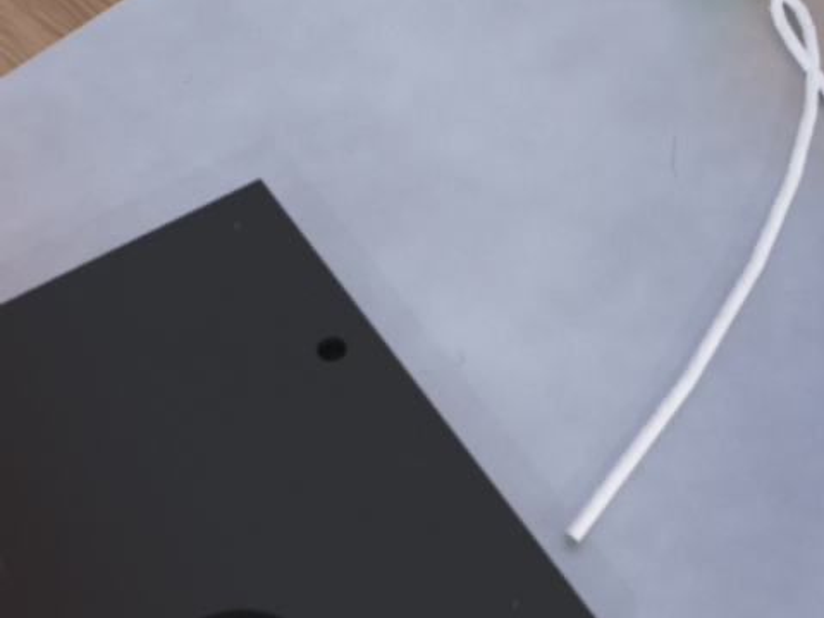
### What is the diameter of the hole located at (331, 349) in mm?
8

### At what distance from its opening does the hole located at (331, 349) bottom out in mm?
5

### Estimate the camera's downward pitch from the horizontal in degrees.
54

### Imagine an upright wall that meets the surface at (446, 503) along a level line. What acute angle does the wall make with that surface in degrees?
90

